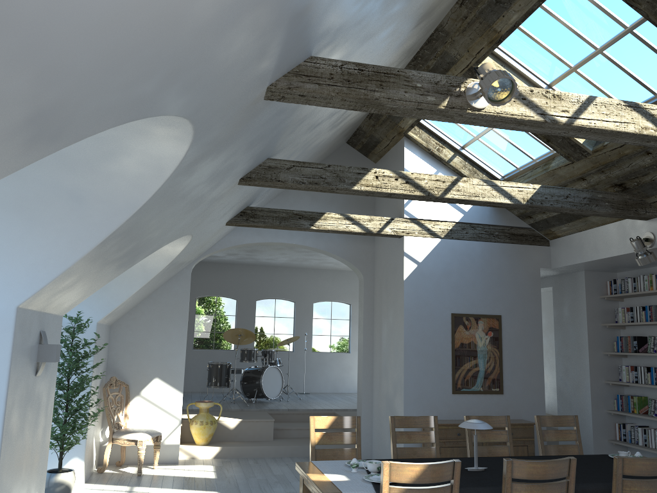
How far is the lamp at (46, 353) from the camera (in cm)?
419.1
